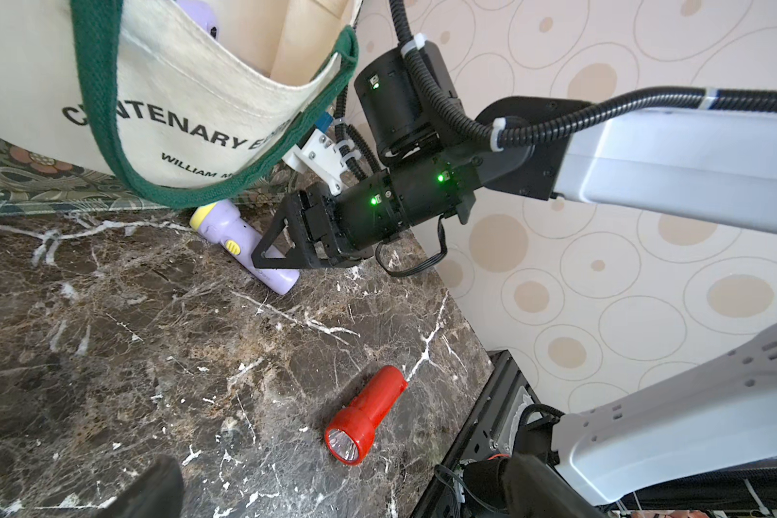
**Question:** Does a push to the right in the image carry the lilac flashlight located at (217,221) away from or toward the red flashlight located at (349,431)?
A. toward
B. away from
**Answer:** A

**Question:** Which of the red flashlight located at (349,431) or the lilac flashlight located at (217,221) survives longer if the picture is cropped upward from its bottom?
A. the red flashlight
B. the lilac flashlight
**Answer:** B

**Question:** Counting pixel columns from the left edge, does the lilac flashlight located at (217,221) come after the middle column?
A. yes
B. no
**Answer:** B

